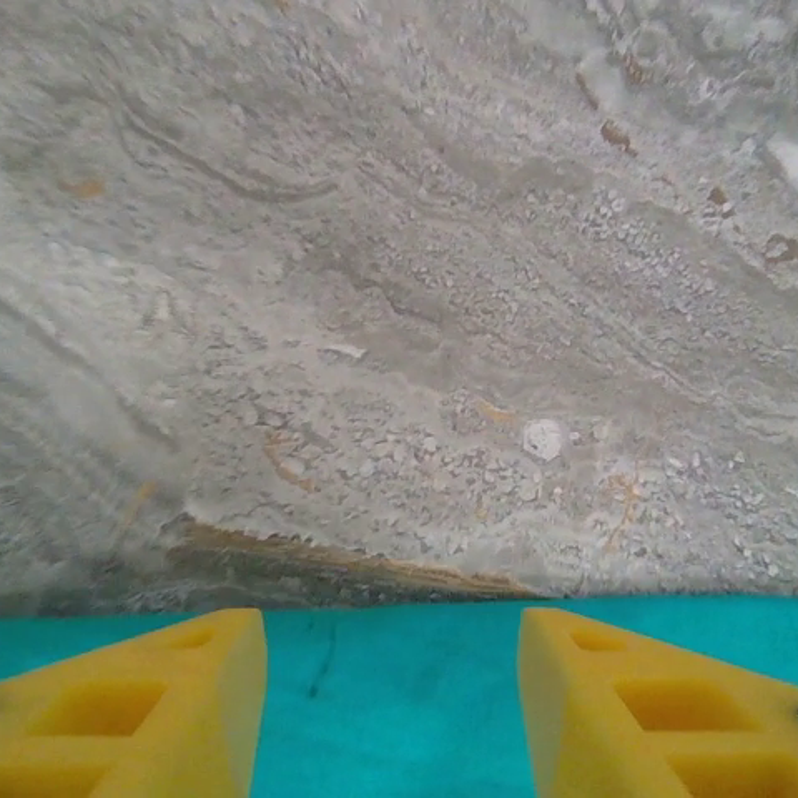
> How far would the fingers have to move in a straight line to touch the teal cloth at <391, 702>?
It measures 0.055 m.
